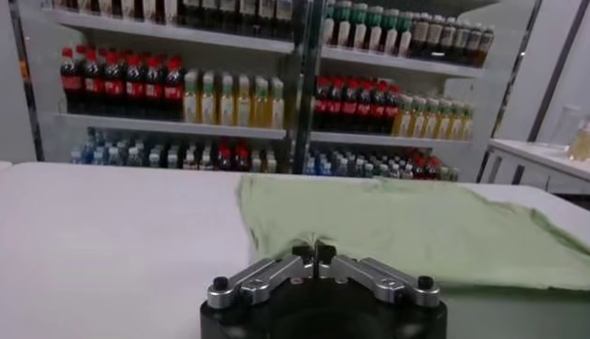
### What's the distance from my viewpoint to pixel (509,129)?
239.4 centimeters

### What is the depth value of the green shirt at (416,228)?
51.0 centimeters

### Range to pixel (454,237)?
49.3 centimeters

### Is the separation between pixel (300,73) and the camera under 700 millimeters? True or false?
false

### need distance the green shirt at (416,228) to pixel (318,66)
87.5 centimeters

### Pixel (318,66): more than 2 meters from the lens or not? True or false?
false

